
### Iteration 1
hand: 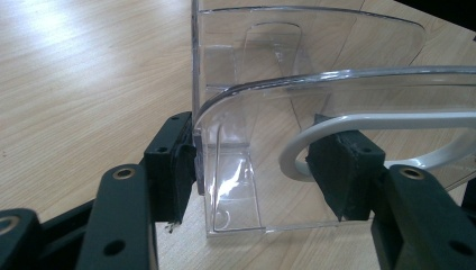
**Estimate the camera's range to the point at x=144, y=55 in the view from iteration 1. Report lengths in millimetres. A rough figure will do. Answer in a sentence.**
From the lens, the point at x=144, y=55 in the view from iteration 1 is about 294 mm away.


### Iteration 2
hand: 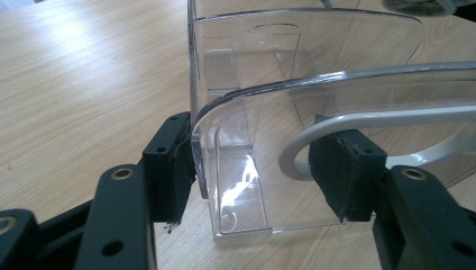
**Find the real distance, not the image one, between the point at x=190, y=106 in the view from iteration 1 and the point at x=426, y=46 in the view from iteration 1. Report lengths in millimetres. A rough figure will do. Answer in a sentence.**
The real-world distance between the point at x=190, y=106 in the view from iteration 1 and the point at x=426, y=46 in the view from iteration 1 is approximately 368 mm.

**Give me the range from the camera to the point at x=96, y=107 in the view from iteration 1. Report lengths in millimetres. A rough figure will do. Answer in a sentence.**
The point at x=96, y=107 in the view from iteration 1 is at a depth of 238 mm.

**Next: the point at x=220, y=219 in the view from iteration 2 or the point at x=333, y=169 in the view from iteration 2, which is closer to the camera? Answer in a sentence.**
When the point at x=220, y=219 in the view from iteration 2 and the point at x=333, y=169 in the view from iteration 2 are compared by distance to the camera, the closer is the point at x=333, y=169 in the view from iteration 2.

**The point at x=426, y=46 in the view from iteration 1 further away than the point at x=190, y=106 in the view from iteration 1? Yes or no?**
Yes.

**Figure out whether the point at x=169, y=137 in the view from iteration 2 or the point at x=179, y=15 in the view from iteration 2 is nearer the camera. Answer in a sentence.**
In the comparison between the point at x=179, y=15 in the view from iteration 2 and the point at x=169, y=137 in the view from iteration 2, the closer to the camera is the point at x=169, y=137 in the view from iteration 2.

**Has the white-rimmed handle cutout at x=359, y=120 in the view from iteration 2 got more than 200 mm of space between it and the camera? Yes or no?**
No.

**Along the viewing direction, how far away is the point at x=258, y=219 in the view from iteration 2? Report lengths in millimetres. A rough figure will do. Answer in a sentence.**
The point at x=258, y=219 in the view from iteration 2 lies at roughly 188 mm from the camera.

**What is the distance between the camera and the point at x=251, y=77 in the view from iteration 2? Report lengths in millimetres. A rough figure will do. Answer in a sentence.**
The point at x=251, y=77 in the view from iteration 2 appears at a camera distance of 282 mm.

